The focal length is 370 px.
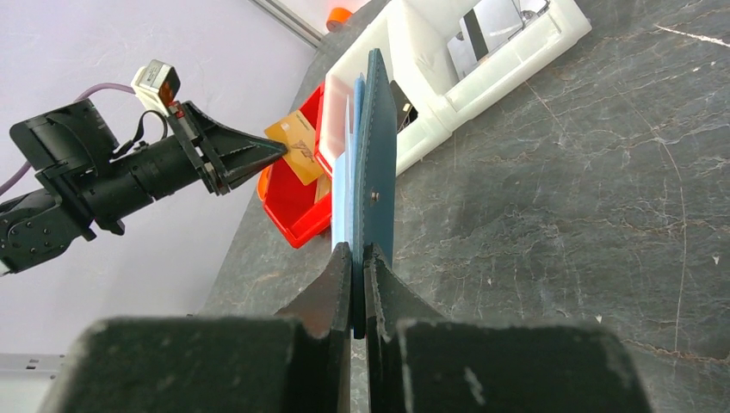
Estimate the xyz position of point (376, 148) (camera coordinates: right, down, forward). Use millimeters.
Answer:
(5, -22, 137)

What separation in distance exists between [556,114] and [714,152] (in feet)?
0.327

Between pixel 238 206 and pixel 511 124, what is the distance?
691 mm

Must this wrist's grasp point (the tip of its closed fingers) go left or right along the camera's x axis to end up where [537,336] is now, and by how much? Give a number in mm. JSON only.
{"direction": "right", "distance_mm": 17}

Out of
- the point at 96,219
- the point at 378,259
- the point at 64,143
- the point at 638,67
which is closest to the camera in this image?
the point at 378,259

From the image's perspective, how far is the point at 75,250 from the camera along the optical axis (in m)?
0.693

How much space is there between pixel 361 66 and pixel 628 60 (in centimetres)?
28.0

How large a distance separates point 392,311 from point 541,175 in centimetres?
21.8

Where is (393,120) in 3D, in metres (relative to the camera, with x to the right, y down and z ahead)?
(0.012, -0.035, 0.150)

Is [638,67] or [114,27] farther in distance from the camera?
[114,27]

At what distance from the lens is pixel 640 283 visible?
0.187 meters

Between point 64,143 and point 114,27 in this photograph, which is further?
point 114,27

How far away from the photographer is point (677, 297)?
0.174 meters

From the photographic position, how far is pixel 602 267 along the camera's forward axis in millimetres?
204

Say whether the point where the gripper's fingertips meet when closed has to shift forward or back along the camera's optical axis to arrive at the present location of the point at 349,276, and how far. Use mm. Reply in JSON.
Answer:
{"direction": "back", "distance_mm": 44}

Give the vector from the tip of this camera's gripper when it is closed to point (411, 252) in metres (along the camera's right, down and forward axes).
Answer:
(0.044, 0.023, 0.181)

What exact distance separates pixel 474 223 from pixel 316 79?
589mm

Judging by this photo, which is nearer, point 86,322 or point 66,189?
point 66,189

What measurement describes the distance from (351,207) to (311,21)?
0.894m

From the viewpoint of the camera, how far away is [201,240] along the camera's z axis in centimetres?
81.5

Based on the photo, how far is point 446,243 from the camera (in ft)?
0.992

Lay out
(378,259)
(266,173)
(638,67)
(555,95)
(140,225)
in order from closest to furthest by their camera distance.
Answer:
(378,259) < (638,67) < (555,95) < (266,173) < (140,225)

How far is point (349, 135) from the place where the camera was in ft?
0.470

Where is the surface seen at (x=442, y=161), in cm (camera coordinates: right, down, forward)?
(7.5, -4.3, 34.8)

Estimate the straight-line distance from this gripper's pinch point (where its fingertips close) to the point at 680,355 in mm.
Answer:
152

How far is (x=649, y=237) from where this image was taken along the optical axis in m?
0.192

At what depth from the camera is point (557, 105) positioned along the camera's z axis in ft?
0.891
